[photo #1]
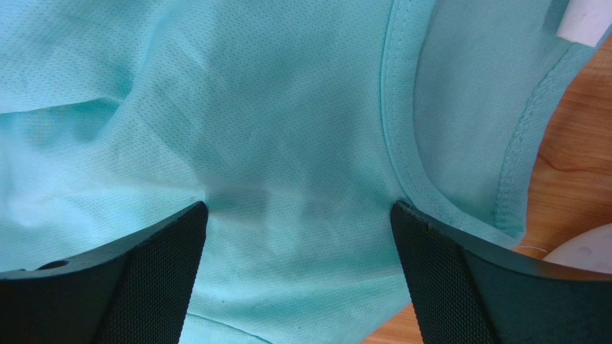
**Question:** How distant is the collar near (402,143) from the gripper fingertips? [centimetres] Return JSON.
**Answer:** {"result_cm": 5.5}

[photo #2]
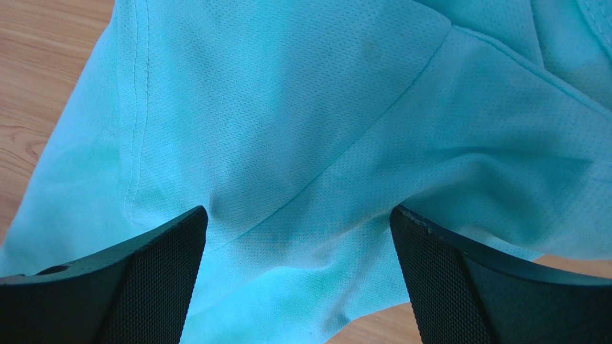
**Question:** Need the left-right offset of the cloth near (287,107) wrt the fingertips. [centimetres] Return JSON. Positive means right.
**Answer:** {"right_cm": -0.6}

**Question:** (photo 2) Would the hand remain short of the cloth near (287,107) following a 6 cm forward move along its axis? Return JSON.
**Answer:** {"result": false}

